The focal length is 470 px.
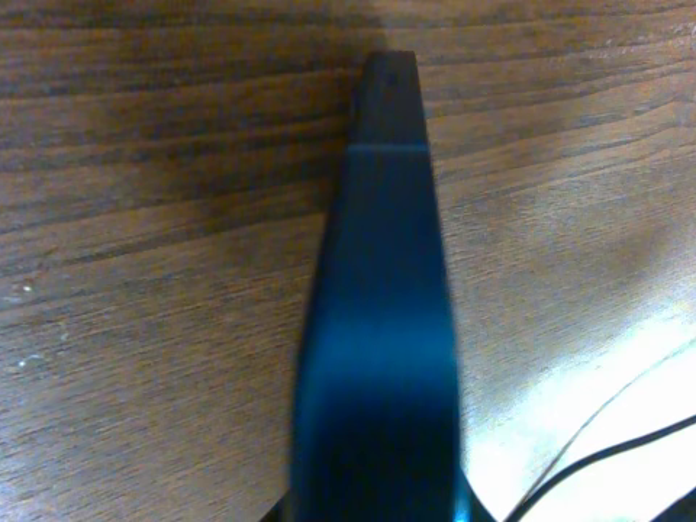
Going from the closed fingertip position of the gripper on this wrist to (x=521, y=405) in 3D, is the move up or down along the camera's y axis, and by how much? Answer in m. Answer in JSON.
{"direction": "down", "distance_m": 0.021}

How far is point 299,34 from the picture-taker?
7.3 cm

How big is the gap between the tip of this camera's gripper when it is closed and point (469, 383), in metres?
0.06

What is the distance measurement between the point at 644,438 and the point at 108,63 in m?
0.34

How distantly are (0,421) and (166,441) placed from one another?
0.03 m

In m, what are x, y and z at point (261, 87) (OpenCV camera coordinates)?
(-0.013, -0.027, 0.075)

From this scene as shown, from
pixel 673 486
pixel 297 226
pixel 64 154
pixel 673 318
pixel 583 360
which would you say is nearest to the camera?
pixel 64 154

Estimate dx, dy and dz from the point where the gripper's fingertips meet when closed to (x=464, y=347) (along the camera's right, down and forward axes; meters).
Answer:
(0.026, -0.009, 0.041)

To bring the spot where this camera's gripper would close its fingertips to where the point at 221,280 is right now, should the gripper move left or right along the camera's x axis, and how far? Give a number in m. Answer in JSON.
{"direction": "left", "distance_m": 0.032}

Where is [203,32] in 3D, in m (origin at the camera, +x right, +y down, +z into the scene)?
(-0.020, -0.032, 0.068)

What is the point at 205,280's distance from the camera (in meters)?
0.09

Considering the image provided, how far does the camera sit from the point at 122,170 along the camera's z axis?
7.2cm

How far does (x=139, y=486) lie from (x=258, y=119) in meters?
0.08

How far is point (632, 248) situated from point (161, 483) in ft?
0.51

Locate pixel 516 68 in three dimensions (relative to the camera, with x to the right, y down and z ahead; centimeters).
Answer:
(3.5, -4.0, 9.4)

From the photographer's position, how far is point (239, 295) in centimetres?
9.2

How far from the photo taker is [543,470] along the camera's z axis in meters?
0.22

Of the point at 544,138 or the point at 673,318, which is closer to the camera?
the point at 544,138

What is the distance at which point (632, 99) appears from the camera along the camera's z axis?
0.12m

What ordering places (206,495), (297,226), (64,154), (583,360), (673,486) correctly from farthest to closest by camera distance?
1. (673,486)
2. (583,360)
3. (206,495)
4. (297,226)
5. (64,154)

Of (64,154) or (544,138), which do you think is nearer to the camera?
(64,154)

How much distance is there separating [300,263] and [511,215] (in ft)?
0.18

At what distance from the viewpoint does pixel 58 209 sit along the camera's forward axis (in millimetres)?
72

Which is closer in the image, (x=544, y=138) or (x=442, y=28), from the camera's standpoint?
(x=442, y=28)

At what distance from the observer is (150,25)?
6.5cm

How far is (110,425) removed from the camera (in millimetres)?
95
